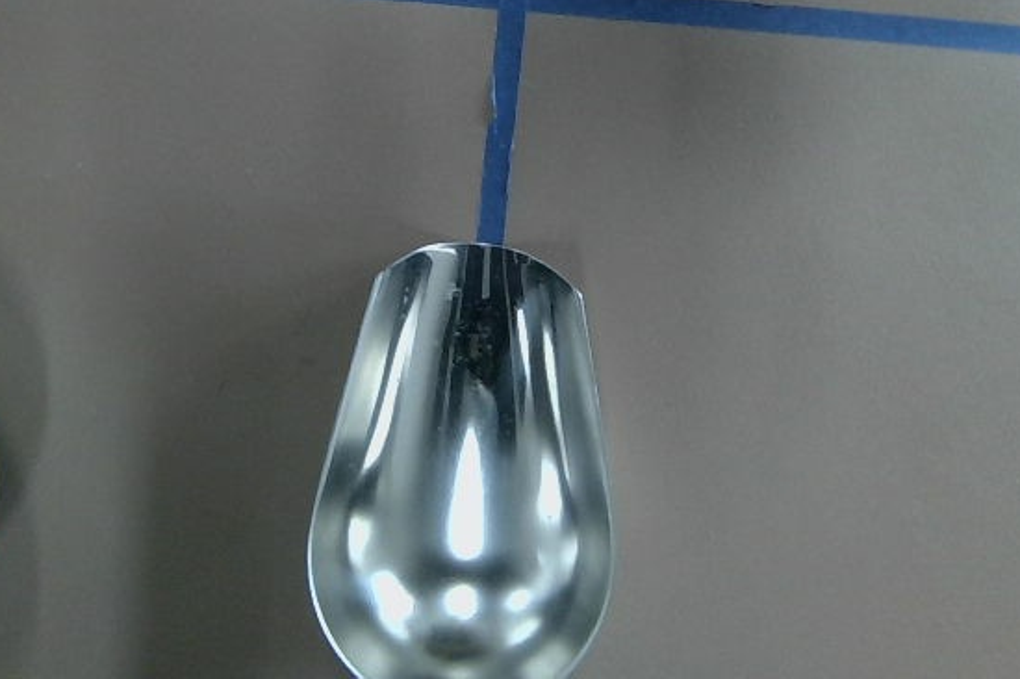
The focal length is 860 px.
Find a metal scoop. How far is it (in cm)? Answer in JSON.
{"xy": [462, 548], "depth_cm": 27.6}
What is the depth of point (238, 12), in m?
0.31
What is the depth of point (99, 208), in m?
0.31
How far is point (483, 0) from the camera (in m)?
0.31
